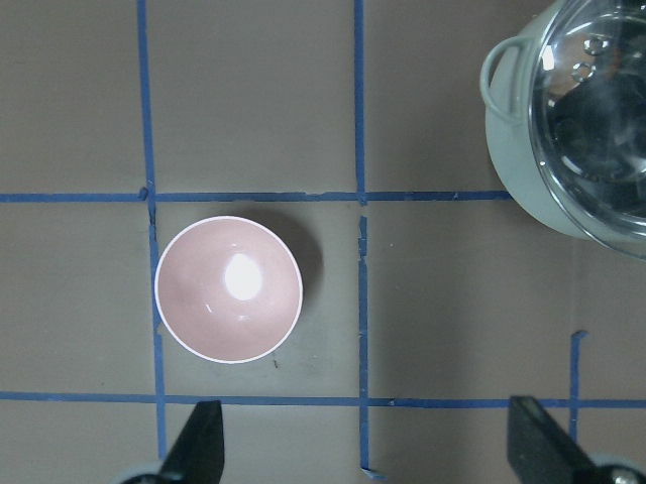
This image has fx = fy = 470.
> Give me the direct distance from the spot at column 488, row 415 to the spot at column 458, row 459. (in metres) Number only.
0.062
> Along the viewing direction, how far away is the spot at column 321, row 323, in metres? Number only.
0.541
> does the spot at column 313, row 450 exceed 1.1 meters in distance from the camera
No.
> For the log: distance between the spot at column 313, row 450 and the spot at column 63, row 396, in metres? Number only.
0.308
> Depth to the spot at column 171, row 145, please. (in metres) Number only.
0.533
> what is distance of the spot at column 458, row 459 to the camera
(in metres) Number only.
0.545
